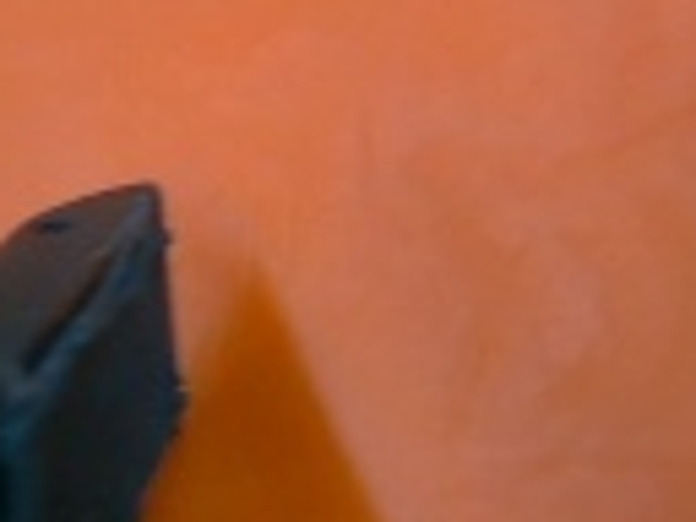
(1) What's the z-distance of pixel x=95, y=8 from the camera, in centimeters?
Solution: Looks like 11.0cm.
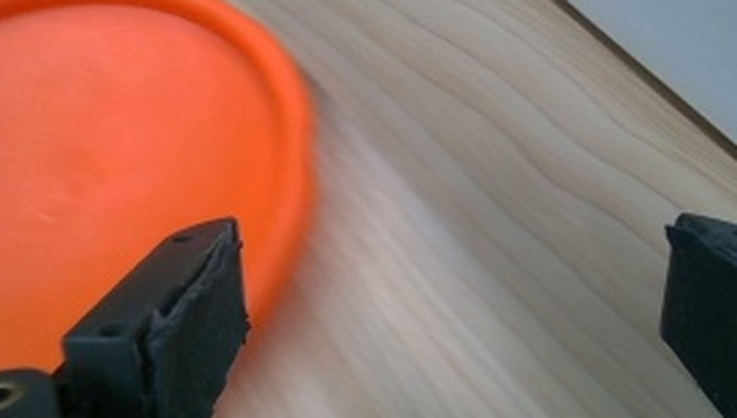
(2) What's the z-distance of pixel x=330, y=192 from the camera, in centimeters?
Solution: Looks like 15.9cm.
